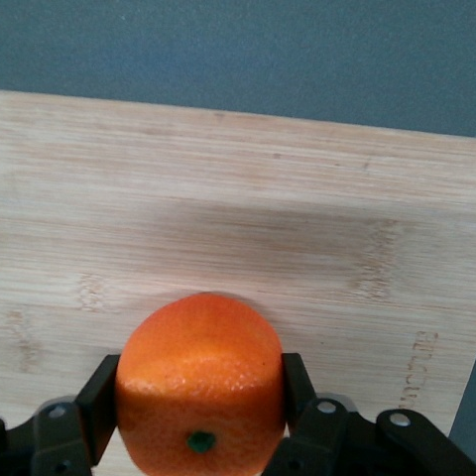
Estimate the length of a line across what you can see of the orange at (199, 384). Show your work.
True span ≈ 5.9 cm
Edge pixels: (116, 384), (282, 384)
Apparent span = 282 − 116 = 166 px
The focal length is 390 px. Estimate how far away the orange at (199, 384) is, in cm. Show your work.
Depth = focal length × true span ÷ apparent span = 390 × 5.9 ÷ 166 = 13.9 cm
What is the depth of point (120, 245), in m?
0.165
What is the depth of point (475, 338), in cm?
17.4
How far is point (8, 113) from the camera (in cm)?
15.0
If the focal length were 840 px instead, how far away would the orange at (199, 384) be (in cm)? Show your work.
Depth = focal length × true span ÷ apparent span = 840 × 5.9 ÷ 166 = 29.9 cm
